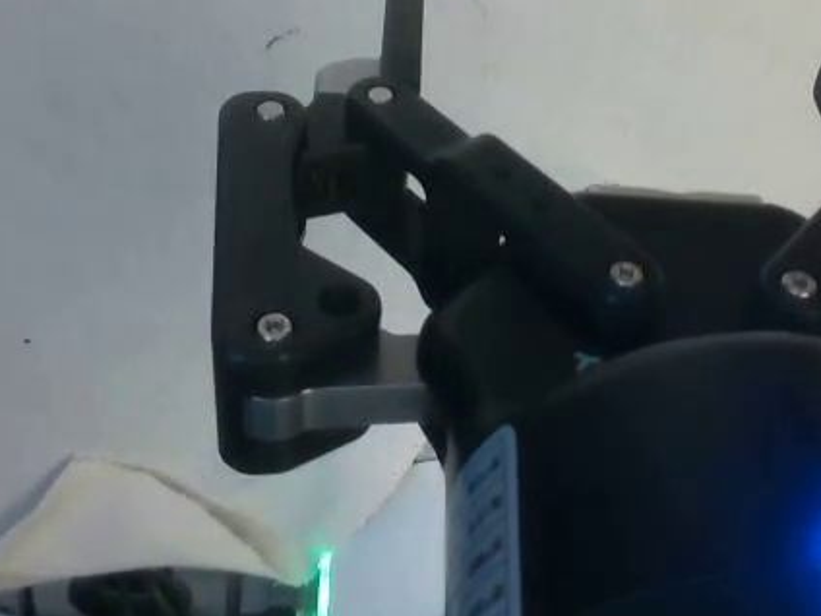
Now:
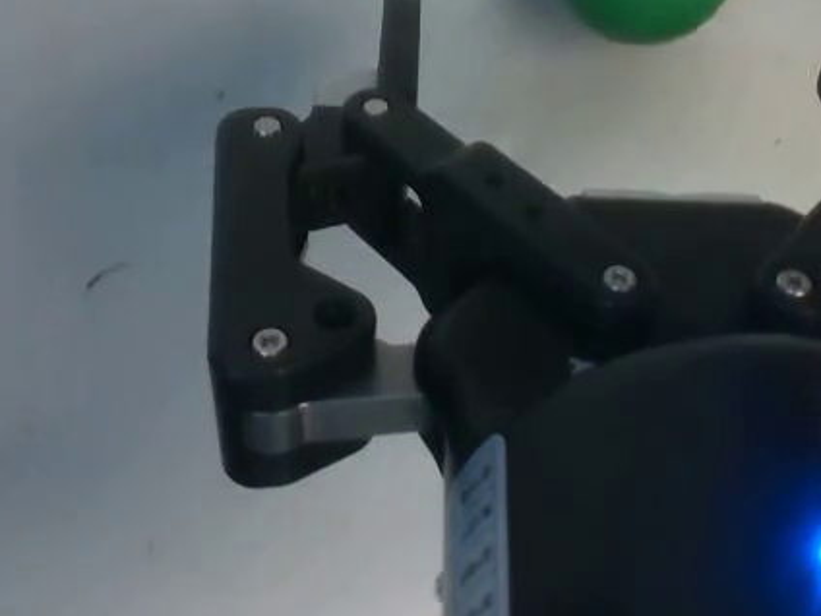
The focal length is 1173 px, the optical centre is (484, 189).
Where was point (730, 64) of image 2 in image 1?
out of view
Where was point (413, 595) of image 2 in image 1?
hidden
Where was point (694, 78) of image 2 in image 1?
out of view
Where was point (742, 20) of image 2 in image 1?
out of view
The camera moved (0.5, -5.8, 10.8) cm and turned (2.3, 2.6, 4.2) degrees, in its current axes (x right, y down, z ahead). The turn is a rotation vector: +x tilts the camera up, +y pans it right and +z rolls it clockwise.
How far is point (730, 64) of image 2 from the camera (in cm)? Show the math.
Match in image 1: out of view, so can't triangulate
Depth by eye ≈ 32.4 cm
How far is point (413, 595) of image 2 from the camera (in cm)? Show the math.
Match in image 1: hidden, so can't triangulate
Depth by eye ≈ 46.0 cm
